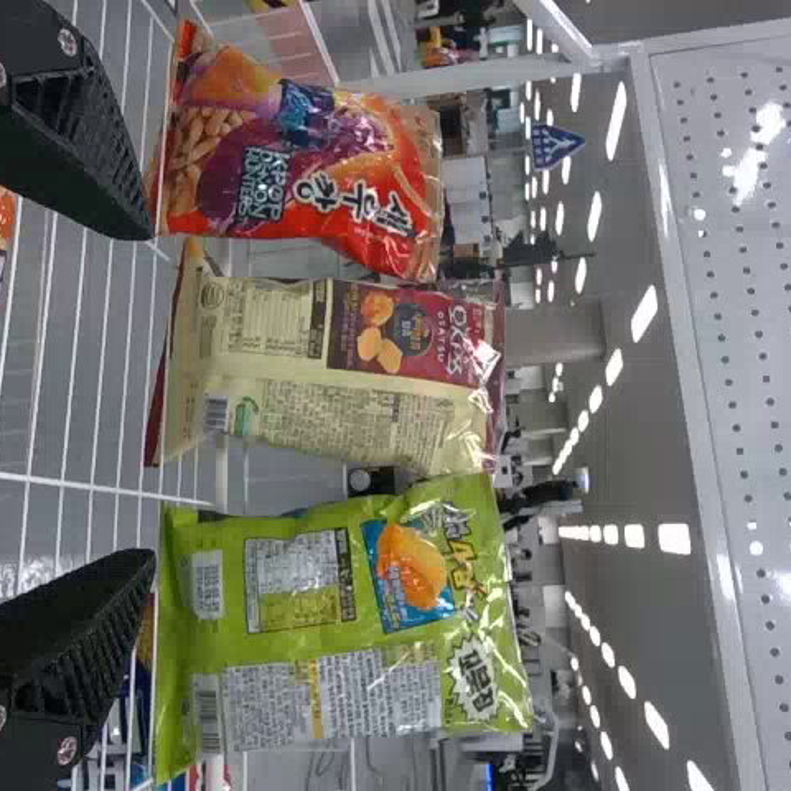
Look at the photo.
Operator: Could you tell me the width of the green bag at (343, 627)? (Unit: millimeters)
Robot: About 139 mm
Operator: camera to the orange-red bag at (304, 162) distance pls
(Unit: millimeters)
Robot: About 451 mm
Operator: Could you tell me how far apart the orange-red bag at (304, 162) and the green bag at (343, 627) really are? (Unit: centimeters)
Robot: About 31.0 cm
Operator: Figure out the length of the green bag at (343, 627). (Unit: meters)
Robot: About 0.224 m
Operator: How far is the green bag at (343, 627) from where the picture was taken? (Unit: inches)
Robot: About 15.4 in
